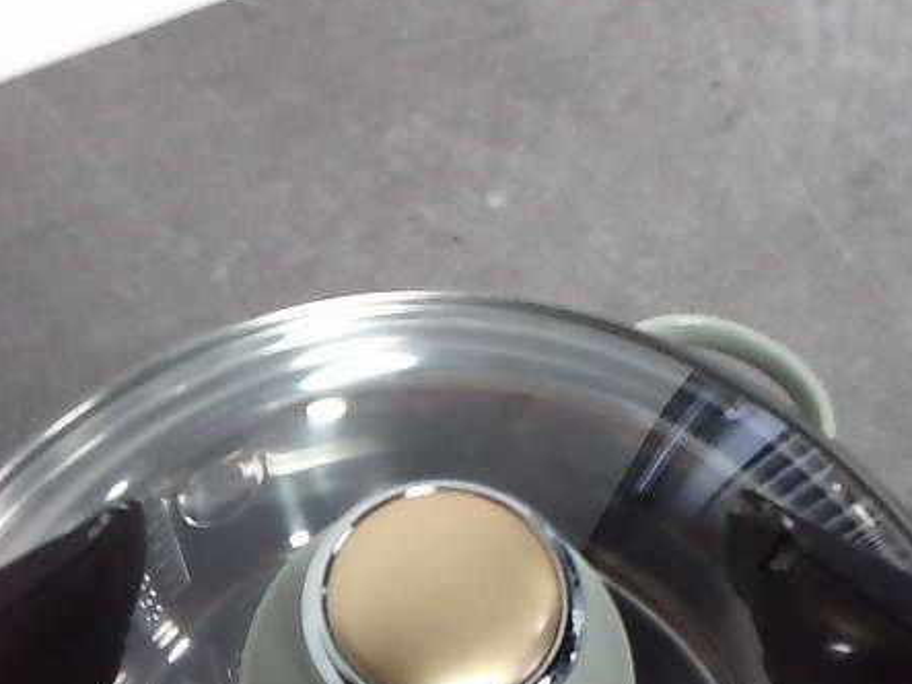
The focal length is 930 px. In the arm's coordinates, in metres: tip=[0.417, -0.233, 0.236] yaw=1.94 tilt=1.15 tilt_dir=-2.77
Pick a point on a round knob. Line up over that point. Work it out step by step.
Round knob: pixel (441, 610)
Going straight down, the gripper lands at: (440, 625)
Gap right in the picture ≈ 0.000 m
Gap up in the picture ≈ 0.003 m
Picture right, in the arm's axes = (cos(yaw), sin(yaw)) = (cos(1.94), sin(1.94)) = (-0.361, 0.933)
Picture up, in the arm's axes = (-sin(yaw), cos(yaw)) = (-0.933, -0.361)
Move = gap right · picture right + gap up · picture up = 0.000 · (-0.361, 0.933) + 0.003 · (-0.933, -0.361) = (-0.003, -0.001) m
Goal = tip + move = (0.417, -0.233) + (-0.003, -0.001) = (0.414, -0.234) m
Distance to move = √((-0.003)² + (-0.001)²) = 0.003 m
Already lined up (within 0.02 m)? 0.003 < 0.02, so yes
